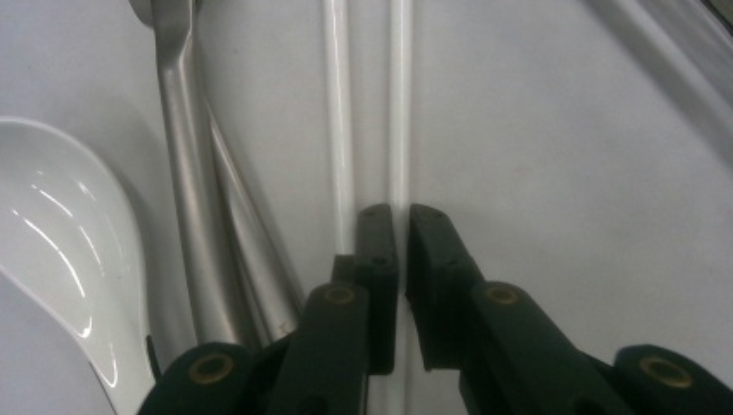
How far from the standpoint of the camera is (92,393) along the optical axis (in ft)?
0.38

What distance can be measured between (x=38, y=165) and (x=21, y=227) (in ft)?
0.06

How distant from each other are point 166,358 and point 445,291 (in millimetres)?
96

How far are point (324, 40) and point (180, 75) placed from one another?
4.2 centimetres

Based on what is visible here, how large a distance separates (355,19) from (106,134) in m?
0.09

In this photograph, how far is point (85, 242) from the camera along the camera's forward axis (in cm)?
10.4

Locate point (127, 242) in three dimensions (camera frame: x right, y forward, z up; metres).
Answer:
(-0.066, 0.103, -0.010)

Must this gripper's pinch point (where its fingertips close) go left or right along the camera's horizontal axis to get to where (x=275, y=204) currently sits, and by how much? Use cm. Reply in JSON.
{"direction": "left", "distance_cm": 3.6}

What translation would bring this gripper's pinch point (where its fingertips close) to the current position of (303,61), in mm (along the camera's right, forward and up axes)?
(-28, 0, 51)

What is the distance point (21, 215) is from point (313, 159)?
0.08 m

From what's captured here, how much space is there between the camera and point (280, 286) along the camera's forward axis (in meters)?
0.11

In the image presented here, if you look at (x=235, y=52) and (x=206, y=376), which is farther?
(x=235, y=52)

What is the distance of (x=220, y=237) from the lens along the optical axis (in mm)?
107

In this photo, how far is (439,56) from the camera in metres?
0.11

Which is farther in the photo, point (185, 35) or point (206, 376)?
point (185, 35)

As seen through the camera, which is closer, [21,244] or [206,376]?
[206,376]

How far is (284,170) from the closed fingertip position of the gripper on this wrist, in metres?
0.04

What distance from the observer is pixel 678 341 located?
0.11 m

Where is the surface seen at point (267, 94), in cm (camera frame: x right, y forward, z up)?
(-3.0, 11.4, 3.4)

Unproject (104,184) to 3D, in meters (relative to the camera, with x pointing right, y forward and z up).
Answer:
(-0.070, 0.100, 0.006)

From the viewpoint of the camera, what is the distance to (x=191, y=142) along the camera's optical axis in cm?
10.4

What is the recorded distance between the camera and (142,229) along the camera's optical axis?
11.6 cm

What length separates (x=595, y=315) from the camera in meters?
0.11

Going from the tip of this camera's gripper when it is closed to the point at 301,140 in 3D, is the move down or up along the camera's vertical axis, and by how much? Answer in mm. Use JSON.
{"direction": "up", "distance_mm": 27}

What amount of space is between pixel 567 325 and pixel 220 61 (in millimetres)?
130
